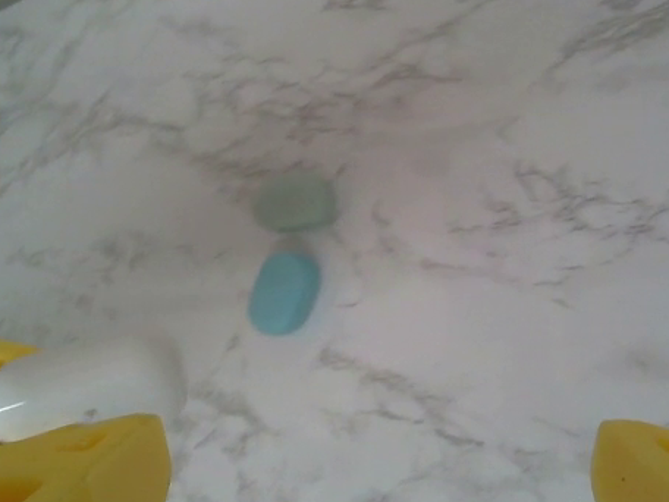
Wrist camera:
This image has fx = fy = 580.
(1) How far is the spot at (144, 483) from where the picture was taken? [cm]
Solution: Close to 8.9 centimeters.
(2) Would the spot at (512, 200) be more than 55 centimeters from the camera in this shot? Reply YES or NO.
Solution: NO
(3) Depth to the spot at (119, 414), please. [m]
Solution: It's 0.193 meters away.
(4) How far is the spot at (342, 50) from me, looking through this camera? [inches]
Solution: The depth is 17.3 inches.
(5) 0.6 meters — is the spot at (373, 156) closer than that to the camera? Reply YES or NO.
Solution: YES
